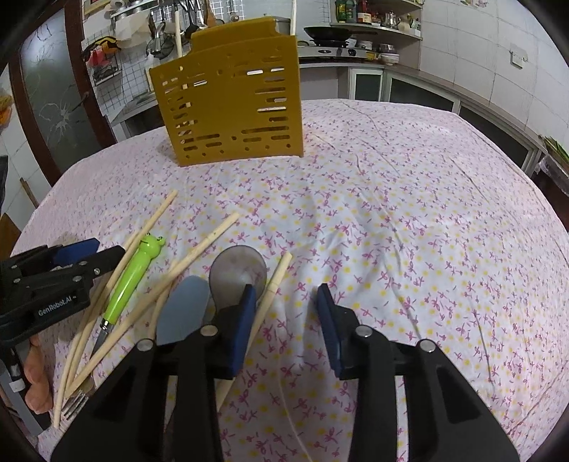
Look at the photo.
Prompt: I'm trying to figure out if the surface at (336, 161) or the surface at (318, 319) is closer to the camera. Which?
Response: The surface at (318, 319)

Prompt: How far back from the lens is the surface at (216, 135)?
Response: 211 millimetres

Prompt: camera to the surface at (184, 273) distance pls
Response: 140 millimetres

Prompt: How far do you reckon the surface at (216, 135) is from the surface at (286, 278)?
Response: 171 millimetres

